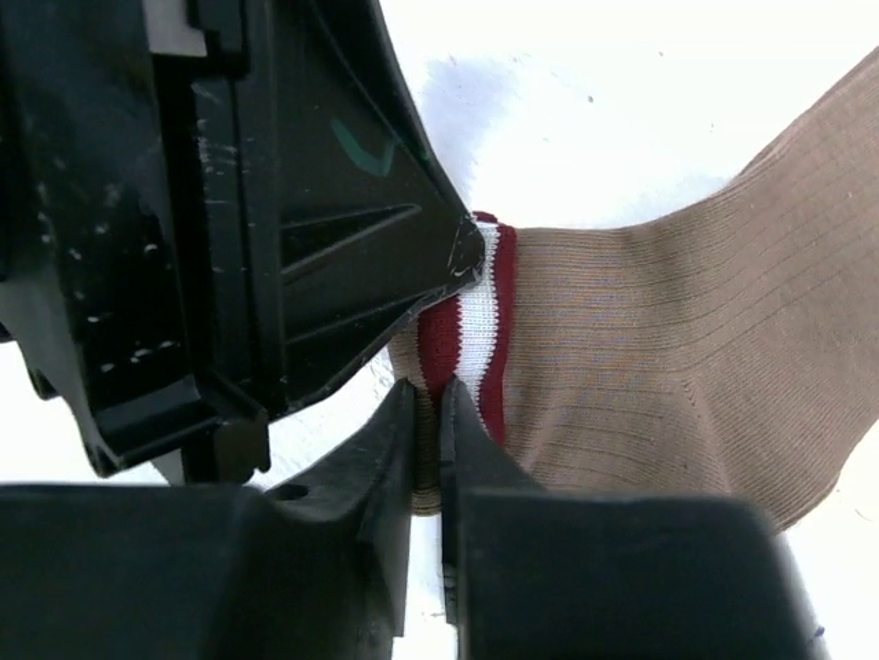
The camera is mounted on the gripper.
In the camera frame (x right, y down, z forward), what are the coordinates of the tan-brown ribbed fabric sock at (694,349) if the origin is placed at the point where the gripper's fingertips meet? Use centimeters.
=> (7.4, -1.2, 0.3)
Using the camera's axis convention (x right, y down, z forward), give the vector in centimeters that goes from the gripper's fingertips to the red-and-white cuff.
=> (0.8, -1.8, -0.8)
